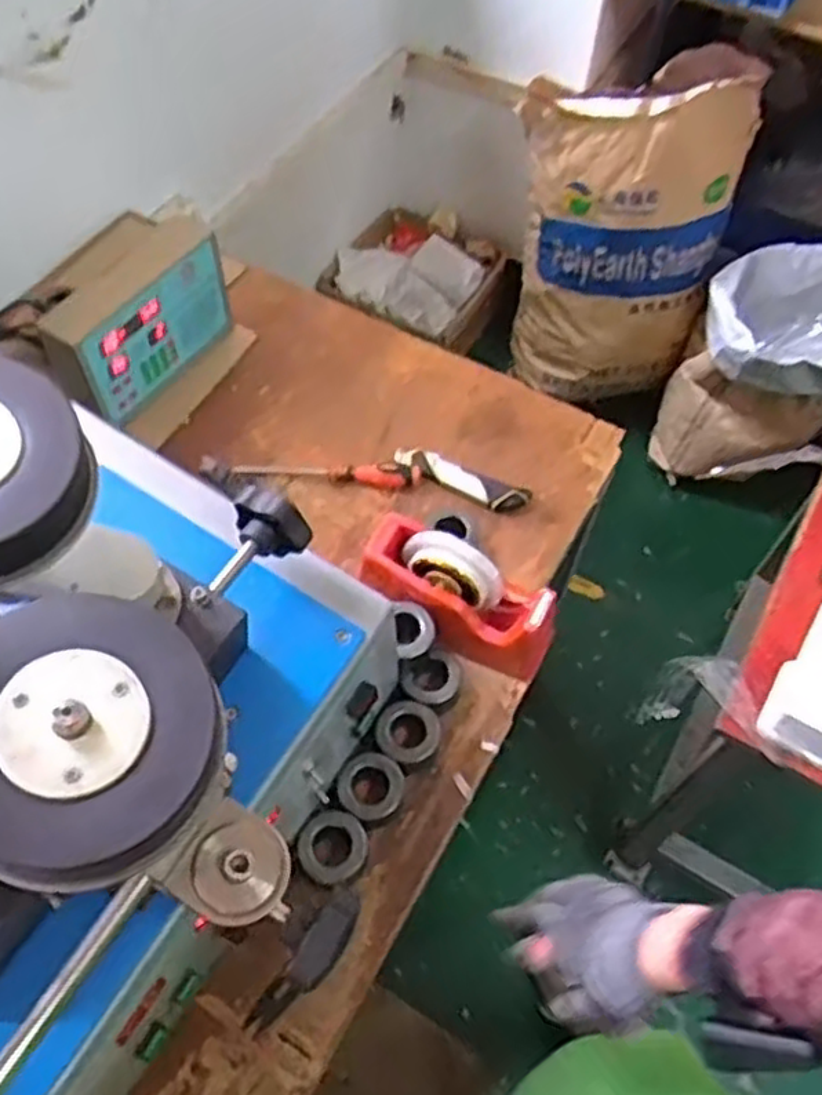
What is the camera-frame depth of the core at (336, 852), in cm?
77.7
